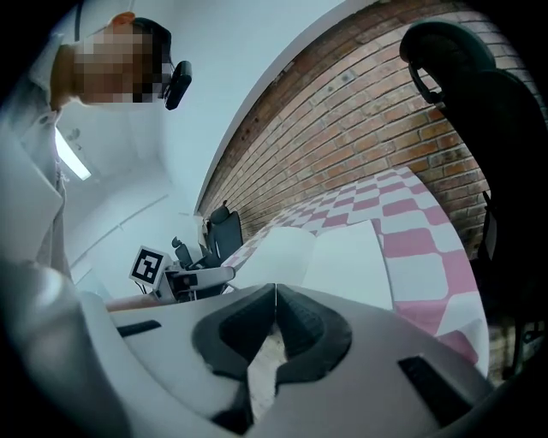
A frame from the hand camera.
Prompt: How far back from the lens is the point at 268,201? Give it in meters. Return JSON.
Response: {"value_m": 1.06}

Prompt: Now find how far the point at 225,209 is from the point at 389,166. Give it in meters. Return JSON.
Response: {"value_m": 1.22}

Prompt: Could you check if the point at 223,134 is closer to the camera than 0.5 m? Return JSON.
Response: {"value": false}

Prompt: Give me the difference in range between the point at 175,169 and the point at 389,166, the first being farther. Give it in meters. Return JSON.
Response: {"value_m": 1.35}

Prompt: What's the length of the vector from the point at 254,219 to the point at 268,201? Give it in meters. Return JSON.
Response: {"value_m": 0.35}

Prompt: Depth comparison between the point at 225,209 and the point at 254,219: which is farther? Return JSON.
Response: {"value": "point at 254,219"}

Prompt: Checking: how far is the point at 386,194 from my camera right now? Give it in meters. Return JSON.
Response: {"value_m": 0.31}

